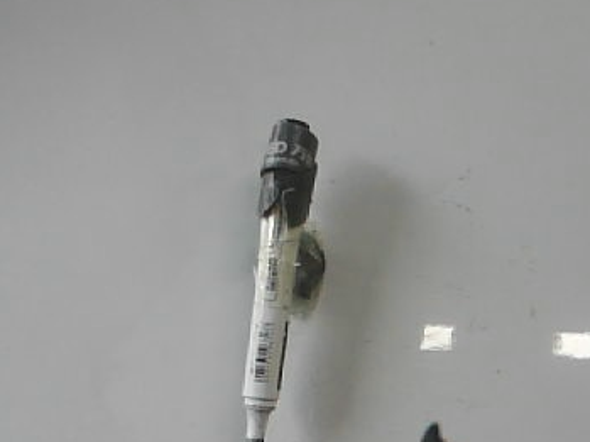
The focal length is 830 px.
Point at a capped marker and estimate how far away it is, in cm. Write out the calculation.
Position in the image: (273, 298)
Edges: (268, 420), (292, 119)
Size in pixels = √((292 - 268)² + (420 - 119)²) = 302 px
Physical size ≈ 11.8 cm
Distance from the camera = focal length × physical size / size in pixels = 830 × 11.8 / 302 = 32.4 cm
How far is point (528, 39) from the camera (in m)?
0.366
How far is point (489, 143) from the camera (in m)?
0.362
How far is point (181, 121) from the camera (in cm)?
35.5
